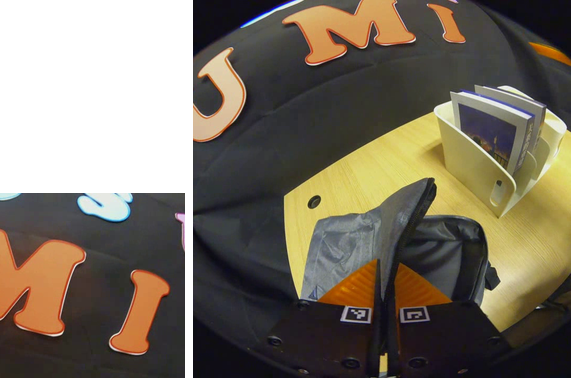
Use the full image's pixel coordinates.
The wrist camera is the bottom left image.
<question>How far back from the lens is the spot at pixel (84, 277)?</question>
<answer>21.7 inches</answer>
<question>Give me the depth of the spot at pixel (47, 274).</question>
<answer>20.5 inches</answer>
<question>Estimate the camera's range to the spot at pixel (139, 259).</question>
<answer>23.9 inches</answer>
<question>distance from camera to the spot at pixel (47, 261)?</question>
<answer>20.5 inches</answer>
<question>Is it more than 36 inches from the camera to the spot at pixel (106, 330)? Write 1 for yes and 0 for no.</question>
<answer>0</answer>
